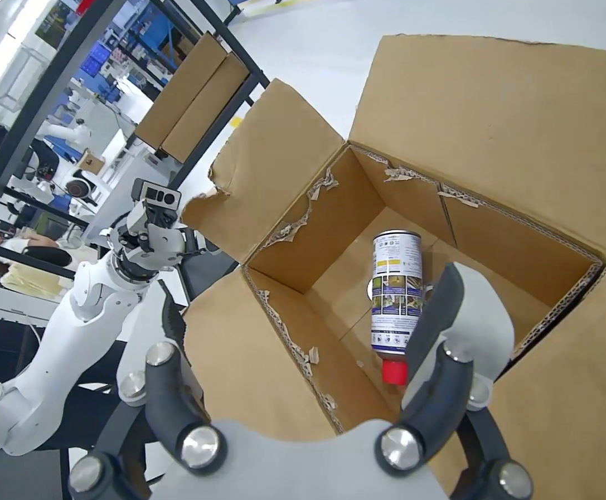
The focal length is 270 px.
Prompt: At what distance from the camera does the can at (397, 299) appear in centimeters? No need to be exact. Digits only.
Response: 32

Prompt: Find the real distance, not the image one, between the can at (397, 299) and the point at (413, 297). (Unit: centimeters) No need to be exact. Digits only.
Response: 2

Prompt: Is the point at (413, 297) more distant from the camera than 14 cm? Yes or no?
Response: Yes

